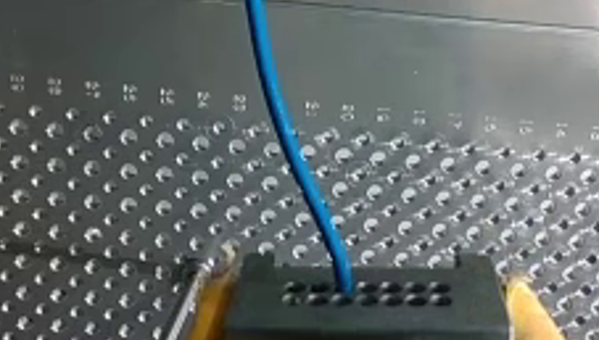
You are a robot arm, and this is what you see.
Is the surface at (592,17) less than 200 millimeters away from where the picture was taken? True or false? False.
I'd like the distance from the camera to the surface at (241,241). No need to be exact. 18 inches or so.
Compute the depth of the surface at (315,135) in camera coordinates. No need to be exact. Its depth is about 17 inches.
